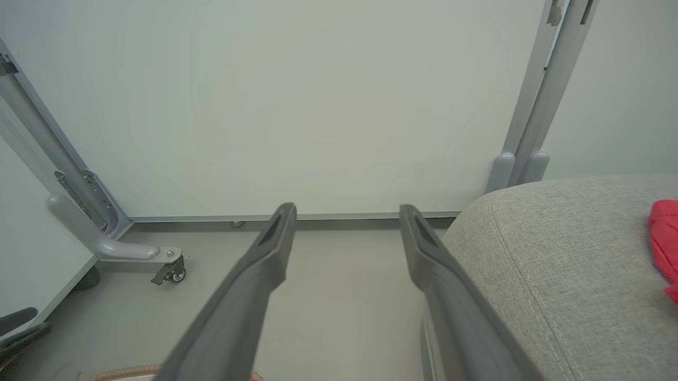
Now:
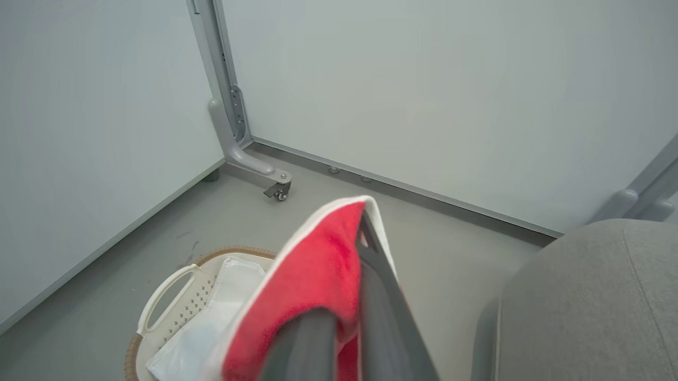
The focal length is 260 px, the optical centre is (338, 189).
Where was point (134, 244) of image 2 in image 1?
out of view
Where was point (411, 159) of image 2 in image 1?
[304, 189]
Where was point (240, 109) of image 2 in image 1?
[102, 193]
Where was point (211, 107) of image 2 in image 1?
[51, 205]
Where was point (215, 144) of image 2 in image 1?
[76, 245]
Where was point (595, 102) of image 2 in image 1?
[439, 85]
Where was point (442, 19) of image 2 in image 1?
[267, 45]
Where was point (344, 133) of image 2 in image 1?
[226, 184]
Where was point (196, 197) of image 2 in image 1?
[73, 314]
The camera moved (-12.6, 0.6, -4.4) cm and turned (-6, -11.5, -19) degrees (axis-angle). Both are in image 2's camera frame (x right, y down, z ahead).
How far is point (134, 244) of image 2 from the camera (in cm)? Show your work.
In image 1: out of view, so can't triangulate
Depth by eye ≈ 61.7 cm
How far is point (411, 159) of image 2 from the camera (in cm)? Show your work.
In image 1: (304, 189)
Lens distortion: small
Corrected for the turn = (304, 189) rotated by (6, 11.5, 19) degrees = (362, 160)
Parallax in x = 362 - 411 = -49 px
Pixels from centre = 362 - 338 = 24 px
Depth = (focal length · move right - pixels from centre · move ahead) / parallax = (260 · (-12.6) - 24 · (-4.4)) / (-49) = (-3276 - (-105.6)) / (-49) = -3170.4 / (-49) = 64.7 cm
